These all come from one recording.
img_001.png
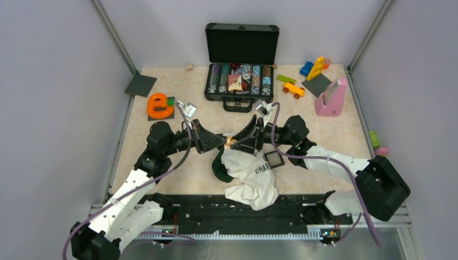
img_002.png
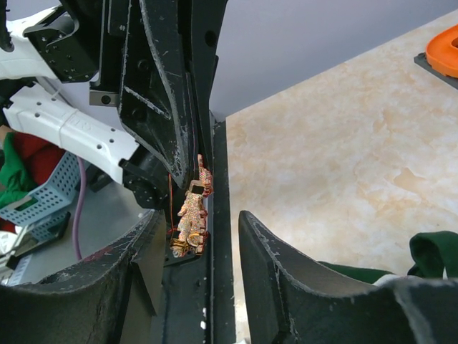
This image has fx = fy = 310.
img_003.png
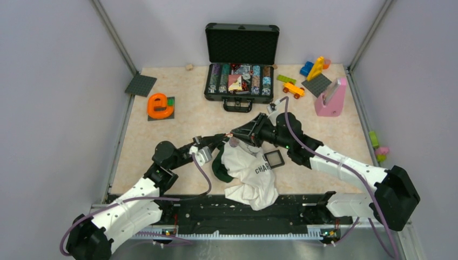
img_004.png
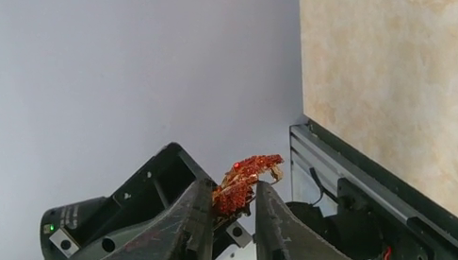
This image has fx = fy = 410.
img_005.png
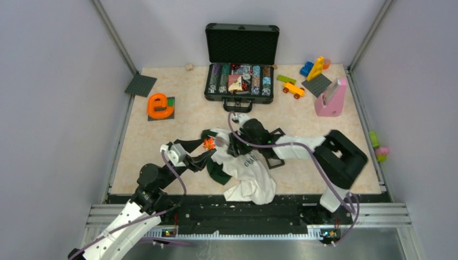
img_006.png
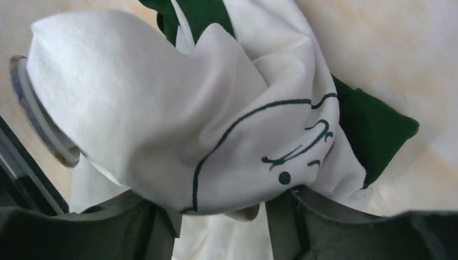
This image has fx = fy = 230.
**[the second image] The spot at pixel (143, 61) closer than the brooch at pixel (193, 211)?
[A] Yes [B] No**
B

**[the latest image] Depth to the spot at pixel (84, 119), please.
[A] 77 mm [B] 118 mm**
A

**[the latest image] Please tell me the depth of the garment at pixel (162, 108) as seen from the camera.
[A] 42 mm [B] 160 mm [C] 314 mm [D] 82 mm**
D

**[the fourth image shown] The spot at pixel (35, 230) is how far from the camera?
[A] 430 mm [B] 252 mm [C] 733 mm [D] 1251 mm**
C

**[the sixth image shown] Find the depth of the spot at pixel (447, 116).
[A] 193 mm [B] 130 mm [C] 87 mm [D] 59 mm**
B

